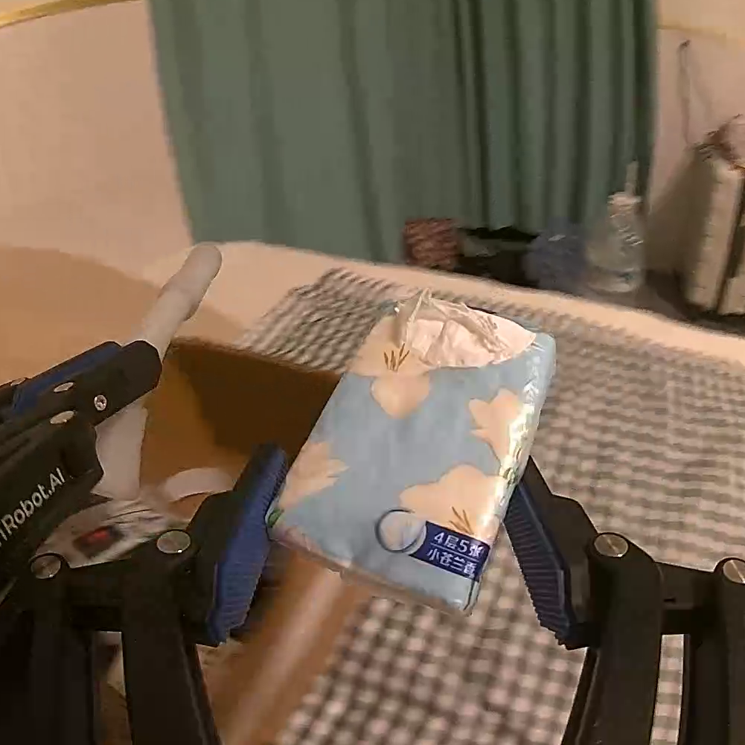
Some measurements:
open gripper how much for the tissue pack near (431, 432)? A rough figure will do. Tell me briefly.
About 0.05 m, judging by the image.
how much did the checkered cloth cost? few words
Can't tell from a photo.
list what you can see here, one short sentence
A flowered tissue pack in a black and blue gripper, a cardboard box, a checkered cloth, a green curtain and a clear bottle in the background.
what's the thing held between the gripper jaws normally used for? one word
Wiping
